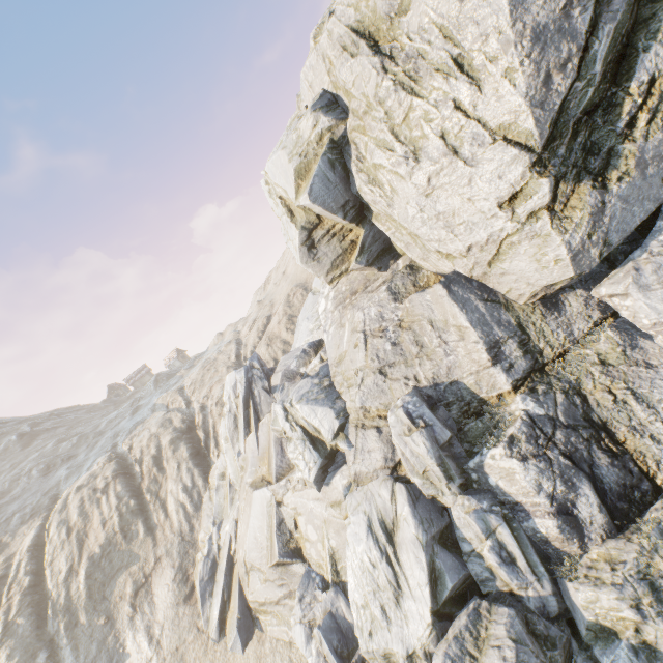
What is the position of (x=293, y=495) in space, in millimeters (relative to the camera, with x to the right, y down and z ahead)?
(-2139, 9287, 18750)

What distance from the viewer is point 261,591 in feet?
61.4

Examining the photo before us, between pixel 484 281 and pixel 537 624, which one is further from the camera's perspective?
pixel 484 281

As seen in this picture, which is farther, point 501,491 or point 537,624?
point 501,491

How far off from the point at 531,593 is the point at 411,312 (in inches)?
427

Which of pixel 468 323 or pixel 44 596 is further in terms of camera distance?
pixel 44 596

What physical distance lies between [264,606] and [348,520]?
28.1ft

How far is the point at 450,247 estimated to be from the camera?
1370 centimetres

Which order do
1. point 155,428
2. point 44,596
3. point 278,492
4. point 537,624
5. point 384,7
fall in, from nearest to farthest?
point 537,624
point 384,7
point 278,492
point 44,596
point 155,428

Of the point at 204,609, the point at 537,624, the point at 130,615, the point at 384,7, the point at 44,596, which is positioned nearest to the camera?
the point at 537,624

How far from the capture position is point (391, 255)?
698 inches

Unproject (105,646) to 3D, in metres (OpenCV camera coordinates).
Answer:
(-15.26, 21.26, 22.34)

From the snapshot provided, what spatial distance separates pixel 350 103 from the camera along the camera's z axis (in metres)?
14.8

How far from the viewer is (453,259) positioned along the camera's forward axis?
46.3 feet

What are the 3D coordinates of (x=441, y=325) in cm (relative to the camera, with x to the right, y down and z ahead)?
(481, -25, 1445)

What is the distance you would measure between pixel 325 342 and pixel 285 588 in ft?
44.5

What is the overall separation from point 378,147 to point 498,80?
4.95 m

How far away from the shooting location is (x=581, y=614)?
9414mm

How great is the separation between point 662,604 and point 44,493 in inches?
2339

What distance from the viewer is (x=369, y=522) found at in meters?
14.3

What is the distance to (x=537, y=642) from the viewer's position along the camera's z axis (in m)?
9.39

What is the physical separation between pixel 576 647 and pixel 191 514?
87.9 ft

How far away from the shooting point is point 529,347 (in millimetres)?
12586
